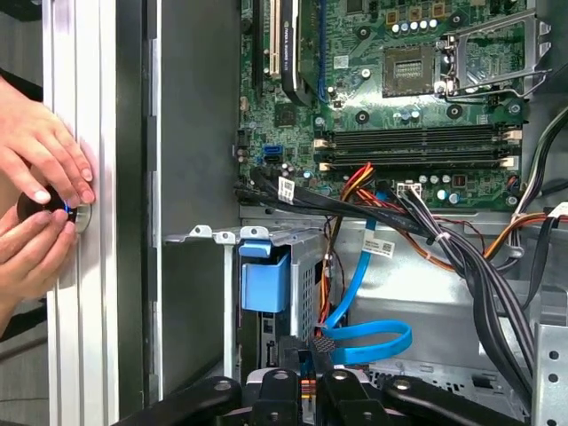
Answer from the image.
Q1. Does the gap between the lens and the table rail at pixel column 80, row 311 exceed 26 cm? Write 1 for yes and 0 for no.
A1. 1

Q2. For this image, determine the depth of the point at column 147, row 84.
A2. 20.2 cm

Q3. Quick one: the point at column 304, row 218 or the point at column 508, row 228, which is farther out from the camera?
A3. the point at column 304, row 218

